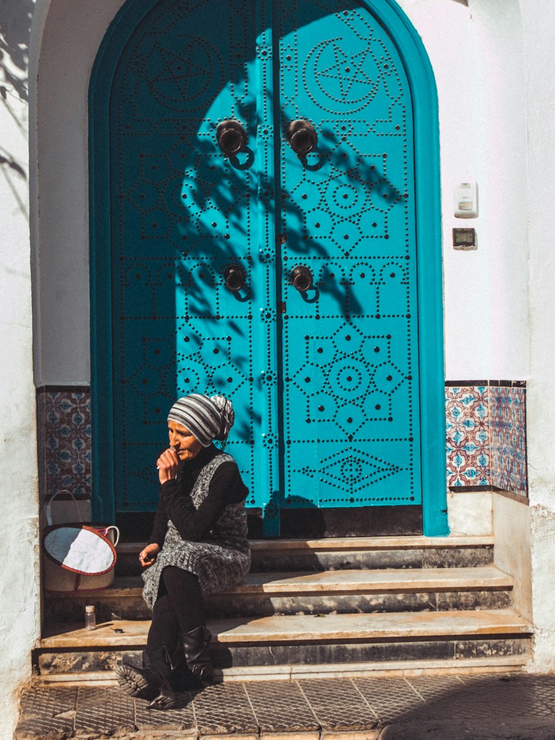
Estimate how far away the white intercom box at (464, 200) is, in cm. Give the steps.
Edges: (465, 182), (465, 219)
True size: about 19.0 cm
Size in pixels = 219 - 182 = 37 px
Focal length: about 960 px
Distance = focal length * true size / size in pixels = 960 * 19.0 / 37 = 493.0 cm
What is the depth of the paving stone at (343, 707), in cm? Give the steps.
Edges: (299, 681), (376, 726)
True size: about 36.6 cm
Size in pixels = sqrt((376 - 299)^2 + (726 - 681)^2) = 89 px
Distance = focal length * true size / size in pixels = 960 * 36.6 / 89 = 394.8 cm
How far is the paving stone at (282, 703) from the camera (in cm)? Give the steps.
Edges: (245, 683), (318, 729)
True size: about 35.4 cm
Size in pixels = sqrt((318 - 245)^2 + (729 - 683)^2) = 86 px
Distance = focal length * true size / size in pixels = 960 * 35.4 / 86 = 395.2 cm
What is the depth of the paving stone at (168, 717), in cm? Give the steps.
Edges: (134, 715), (193, 711)
True size: about 23.5 cm
Size in pixels = sqrt((193 - 134)^2 + (715 - 711)^2) = 59 px
Distance = focal length * true size / size in pixels = 960 * 23.5 / 59 = 382.4 cm
